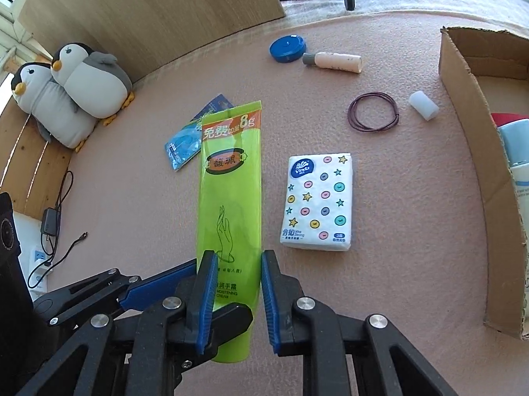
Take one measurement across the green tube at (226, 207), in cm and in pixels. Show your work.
Physical span ≈ 3.7 cm
Opposite edges: (198, 207), (261, 207)
Span in pixels = 261 - 198 = 63 px
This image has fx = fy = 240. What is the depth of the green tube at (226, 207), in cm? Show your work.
Distance from the camera = focal length × physical span / span in pixels = 240 × 3.7 / 63 = 14.1 cm
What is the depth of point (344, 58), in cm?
21.3
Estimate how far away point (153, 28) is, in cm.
37.0
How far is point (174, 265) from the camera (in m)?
0.258
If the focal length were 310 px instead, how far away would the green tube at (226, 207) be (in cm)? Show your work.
Distance from the camera = focal length × physical span / span in pixels = 310 × 3.7 / 63 = 18.2 cm
